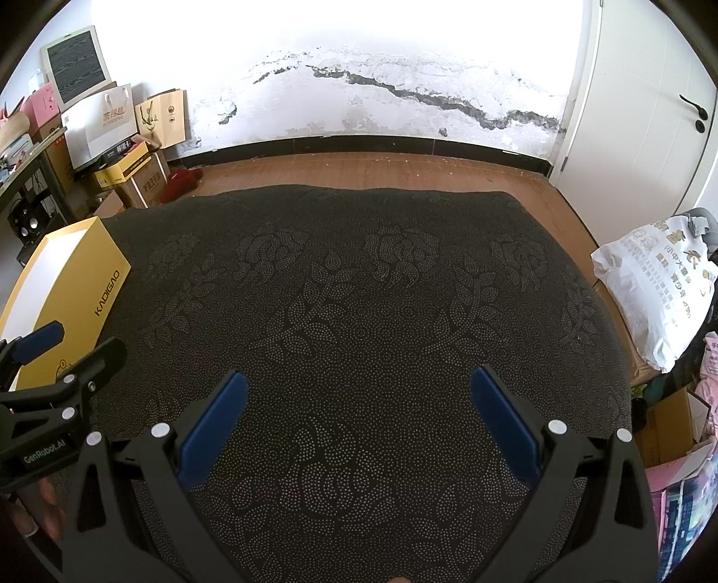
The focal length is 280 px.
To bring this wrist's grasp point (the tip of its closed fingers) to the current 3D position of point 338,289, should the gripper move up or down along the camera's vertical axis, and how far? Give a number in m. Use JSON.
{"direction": "up", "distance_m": 0.042}

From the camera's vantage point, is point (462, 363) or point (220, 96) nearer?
point (462, 363)

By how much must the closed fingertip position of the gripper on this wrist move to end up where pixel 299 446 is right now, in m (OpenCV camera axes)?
(-0.052, 0.090, 0.069)

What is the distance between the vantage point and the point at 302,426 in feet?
0.686

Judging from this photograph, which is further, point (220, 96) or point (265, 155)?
point (265, 155)

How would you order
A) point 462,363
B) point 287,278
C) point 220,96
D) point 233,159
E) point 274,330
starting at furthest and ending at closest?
1. point 233,159
2. point 220,96
3. point 287,278
4. point 274,330
5. point 462,363

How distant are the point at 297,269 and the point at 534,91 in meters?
1.696

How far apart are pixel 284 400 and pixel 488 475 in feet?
0.623

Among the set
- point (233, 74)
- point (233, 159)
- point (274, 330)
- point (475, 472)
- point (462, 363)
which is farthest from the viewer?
point (233, 159)

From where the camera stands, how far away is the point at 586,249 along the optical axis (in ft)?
3.318

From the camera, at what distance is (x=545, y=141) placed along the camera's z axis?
1229 millimetres

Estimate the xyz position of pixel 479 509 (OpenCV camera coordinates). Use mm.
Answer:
(99, 178, 158)

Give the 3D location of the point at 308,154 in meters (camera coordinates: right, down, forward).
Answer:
(-0.301, -0.810, 1.437)

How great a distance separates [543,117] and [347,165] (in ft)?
4.092

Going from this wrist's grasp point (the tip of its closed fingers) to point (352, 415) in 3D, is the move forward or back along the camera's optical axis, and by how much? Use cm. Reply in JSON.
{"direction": "forward", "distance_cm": 8.6}

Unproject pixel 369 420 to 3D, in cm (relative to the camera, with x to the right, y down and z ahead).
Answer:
(0.8, 10.6, 21.3)

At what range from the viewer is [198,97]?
1072 millimetres

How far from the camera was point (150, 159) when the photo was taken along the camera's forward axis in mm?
1030

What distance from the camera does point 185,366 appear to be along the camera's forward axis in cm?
23.6

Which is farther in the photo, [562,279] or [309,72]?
[309,72]

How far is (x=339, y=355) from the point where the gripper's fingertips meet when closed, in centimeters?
12.3

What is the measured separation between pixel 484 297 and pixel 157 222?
1.753 feet

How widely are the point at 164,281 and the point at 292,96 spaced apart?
135.5 cm

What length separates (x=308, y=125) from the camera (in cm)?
130.7

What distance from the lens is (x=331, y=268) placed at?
1.023 feet

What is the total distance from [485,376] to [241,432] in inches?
8.09

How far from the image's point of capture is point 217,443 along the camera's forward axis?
7.7 centimetres
